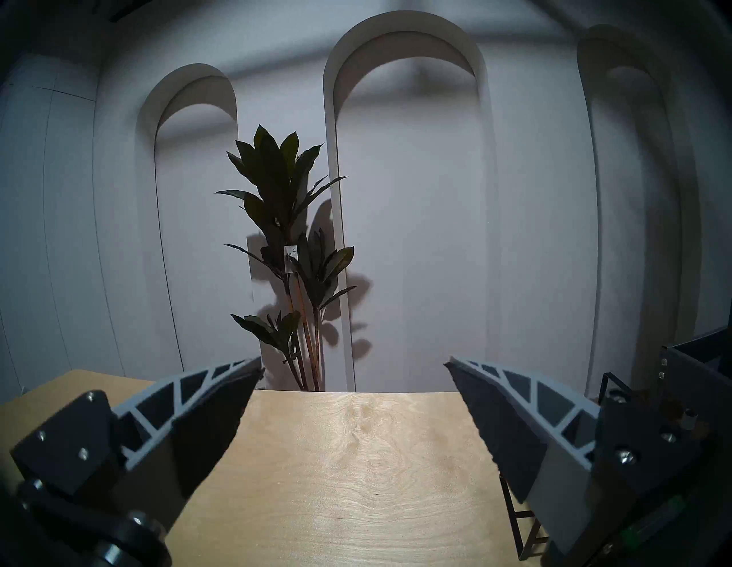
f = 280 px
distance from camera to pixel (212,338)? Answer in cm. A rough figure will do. approx. 184cm
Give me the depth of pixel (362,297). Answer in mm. approx. 1633mm
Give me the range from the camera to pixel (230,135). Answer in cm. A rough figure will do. approx. 159cm
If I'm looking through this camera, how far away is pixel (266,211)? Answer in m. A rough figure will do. approx. 1.18m
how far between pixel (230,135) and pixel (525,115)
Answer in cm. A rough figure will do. approx. 163cm
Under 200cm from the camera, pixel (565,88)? yes
